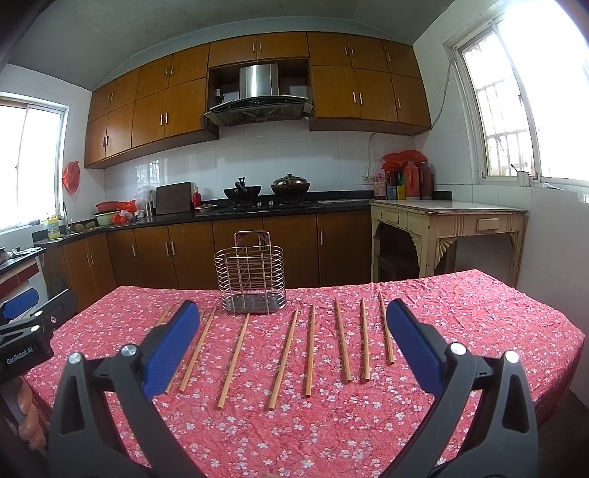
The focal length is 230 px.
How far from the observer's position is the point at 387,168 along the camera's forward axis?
6.188 feet

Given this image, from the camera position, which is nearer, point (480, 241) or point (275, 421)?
point (275, 421)

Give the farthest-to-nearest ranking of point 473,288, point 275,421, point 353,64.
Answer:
point 353,64 → point 473,288 → point 275,421

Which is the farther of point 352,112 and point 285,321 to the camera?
point 352,112

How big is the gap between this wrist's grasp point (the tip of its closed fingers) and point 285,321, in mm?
315

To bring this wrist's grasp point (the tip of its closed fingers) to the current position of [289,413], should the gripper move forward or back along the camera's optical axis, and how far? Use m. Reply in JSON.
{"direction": "forward", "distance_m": 0.079}

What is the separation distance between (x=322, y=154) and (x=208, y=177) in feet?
3.572

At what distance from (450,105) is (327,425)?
2.040 meters

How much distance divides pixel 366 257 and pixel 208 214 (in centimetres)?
118.2

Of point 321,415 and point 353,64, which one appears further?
point 353,64

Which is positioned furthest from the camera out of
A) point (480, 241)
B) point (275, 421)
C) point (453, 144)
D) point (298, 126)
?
point (298, 126)

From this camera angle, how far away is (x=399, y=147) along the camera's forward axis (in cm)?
194.8

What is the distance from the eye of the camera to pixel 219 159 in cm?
194.5

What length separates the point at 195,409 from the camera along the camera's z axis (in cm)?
20.3

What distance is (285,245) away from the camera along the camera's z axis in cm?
155.4

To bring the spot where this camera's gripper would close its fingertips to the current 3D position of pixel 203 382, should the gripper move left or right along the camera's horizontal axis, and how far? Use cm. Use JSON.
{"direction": "left", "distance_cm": 12.7}

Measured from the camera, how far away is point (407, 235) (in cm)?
153.3

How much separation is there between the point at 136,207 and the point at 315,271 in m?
1.895

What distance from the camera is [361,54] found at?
56.04 inches

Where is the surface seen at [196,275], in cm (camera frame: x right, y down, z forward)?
(-73.8, 27.2, 158.7)

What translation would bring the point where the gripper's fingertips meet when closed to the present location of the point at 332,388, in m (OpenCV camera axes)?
(0.049, 0.156, 0.116)

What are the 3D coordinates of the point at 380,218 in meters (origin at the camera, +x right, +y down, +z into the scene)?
(0.528, -0.131, 1.311)

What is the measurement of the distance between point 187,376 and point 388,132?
2.298 meters

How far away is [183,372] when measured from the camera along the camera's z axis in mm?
268

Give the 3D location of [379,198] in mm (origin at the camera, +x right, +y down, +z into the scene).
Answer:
(782, -376, 1942)

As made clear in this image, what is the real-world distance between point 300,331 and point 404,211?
31.89 inches

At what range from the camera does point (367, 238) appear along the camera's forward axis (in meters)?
1.554
